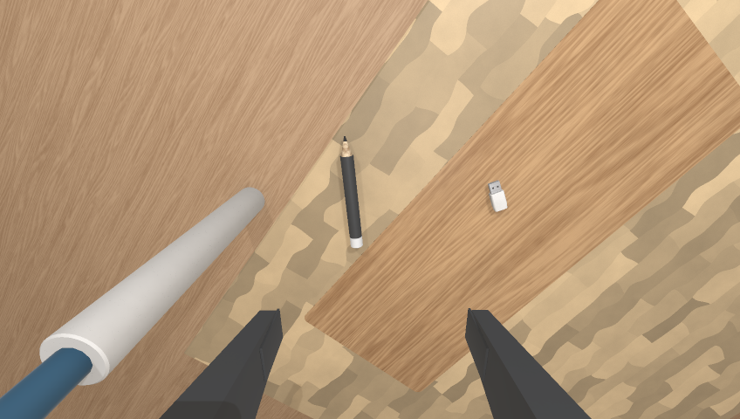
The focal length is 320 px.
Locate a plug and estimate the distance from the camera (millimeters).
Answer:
(496, 196), 355 millimeters

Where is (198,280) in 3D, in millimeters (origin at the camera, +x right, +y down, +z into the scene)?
(-634, 263, 1170)

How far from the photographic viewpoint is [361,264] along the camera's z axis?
0.395 metres

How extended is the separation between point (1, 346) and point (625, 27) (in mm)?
2115

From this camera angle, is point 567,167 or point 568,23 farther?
point 567,167

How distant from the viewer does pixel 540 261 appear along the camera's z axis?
0.394 metres

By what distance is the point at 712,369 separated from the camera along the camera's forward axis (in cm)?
45.5

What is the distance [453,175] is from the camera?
0.355 meters

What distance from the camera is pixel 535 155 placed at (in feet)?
1.141

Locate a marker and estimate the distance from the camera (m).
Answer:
(351, 195), 0.349 m

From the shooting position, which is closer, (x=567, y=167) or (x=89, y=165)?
(x=567, y=167)

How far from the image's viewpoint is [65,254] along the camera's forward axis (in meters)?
1.132

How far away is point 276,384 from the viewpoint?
46.5cm

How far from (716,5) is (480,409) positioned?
1.820 ft

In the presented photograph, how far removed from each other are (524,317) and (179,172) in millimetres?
1056

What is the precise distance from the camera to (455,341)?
437mm

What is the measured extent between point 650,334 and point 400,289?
35.3cm

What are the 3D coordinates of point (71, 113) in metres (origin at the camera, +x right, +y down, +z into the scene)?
(-0.910, -0.294, 0.963)

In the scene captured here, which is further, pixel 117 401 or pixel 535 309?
pixel 117 401
